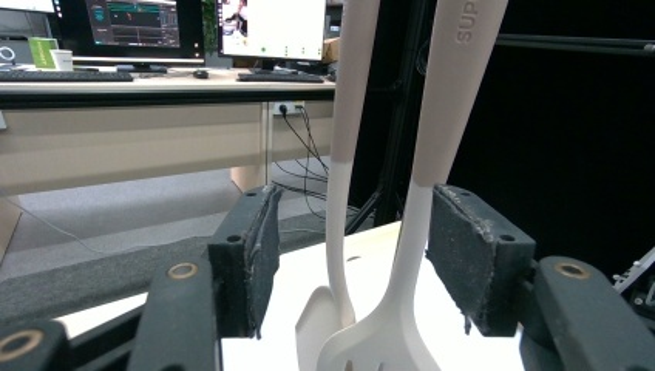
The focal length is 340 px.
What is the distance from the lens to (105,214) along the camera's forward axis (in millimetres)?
1792

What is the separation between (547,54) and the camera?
1064mm

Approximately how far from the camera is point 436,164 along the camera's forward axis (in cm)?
11.6

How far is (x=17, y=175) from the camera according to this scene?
1.238 metres

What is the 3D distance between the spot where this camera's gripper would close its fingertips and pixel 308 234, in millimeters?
1681

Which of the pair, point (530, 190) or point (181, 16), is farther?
point (181, 16)

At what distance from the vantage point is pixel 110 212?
180.7 cm

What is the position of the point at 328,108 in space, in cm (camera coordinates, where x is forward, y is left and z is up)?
(175.8, -0.5, 40.4)

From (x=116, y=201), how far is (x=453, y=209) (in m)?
2.205

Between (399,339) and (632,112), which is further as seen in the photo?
(632,112)

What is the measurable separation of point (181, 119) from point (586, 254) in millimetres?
1597

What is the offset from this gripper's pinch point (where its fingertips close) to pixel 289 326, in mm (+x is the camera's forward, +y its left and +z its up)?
(302, 56, -167)

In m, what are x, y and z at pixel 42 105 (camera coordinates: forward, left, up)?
(0.828, 0.709, 0.200)

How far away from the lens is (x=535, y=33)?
109.0 centimetres

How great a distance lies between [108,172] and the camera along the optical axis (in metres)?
1.399

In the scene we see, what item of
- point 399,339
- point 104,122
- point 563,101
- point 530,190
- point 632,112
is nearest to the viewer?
point 399,339

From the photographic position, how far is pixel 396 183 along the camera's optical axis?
1.578 metres

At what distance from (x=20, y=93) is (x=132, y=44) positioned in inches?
35.31

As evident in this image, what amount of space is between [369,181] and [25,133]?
1384mm

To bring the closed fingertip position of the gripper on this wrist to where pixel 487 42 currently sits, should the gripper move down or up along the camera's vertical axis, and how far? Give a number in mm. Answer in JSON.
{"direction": "up", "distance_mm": 46}

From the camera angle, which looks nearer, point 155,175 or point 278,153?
point 155,175

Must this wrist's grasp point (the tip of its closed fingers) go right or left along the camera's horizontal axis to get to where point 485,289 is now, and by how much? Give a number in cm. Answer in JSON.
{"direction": "right", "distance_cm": 2.6}

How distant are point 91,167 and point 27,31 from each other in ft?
10.433

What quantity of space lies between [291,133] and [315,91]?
1.764ft

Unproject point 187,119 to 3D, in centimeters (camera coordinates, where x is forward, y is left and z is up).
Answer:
(148.0, 61.7, 29.3)

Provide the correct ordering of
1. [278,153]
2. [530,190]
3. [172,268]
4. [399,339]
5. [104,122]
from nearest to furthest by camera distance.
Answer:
[172,268], [399,339], [530,190], [104,122], [278,153]

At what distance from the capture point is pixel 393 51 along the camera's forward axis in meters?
1.381
